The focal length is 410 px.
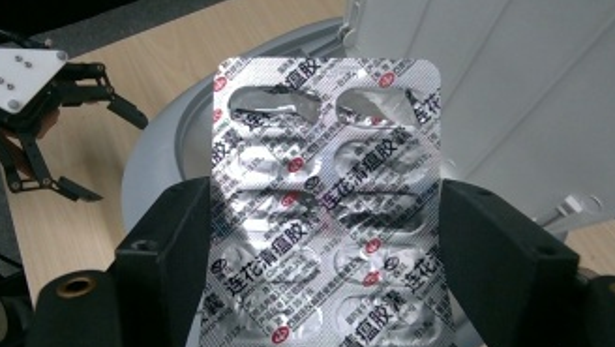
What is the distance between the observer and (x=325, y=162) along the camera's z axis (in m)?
0.088

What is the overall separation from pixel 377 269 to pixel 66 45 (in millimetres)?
1473

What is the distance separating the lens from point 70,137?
486 mm

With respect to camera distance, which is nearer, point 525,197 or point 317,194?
point 317,194

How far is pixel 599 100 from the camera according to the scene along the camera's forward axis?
0.144 meters

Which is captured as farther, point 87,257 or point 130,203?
point 87,257

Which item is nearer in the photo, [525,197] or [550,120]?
[550,120]

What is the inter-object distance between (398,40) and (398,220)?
0.153 meters

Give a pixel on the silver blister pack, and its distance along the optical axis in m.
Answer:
[323, 233], 0.087 m

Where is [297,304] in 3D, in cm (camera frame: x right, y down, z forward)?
(-0.2, 2.7, 8.3)

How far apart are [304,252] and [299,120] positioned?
2.8cm

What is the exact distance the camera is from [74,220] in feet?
1.453

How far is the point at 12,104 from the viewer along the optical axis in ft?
0.963

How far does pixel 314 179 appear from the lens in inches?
3.47

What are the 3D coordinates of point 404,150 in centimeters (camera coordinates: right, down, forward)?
(2.1, -0.5, 8.9)

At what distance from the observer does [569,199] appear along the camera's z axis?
0.562 ft

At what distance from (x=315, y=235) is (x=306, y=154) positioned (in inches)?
0.68

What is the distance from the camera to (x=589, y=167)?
0.520 feet
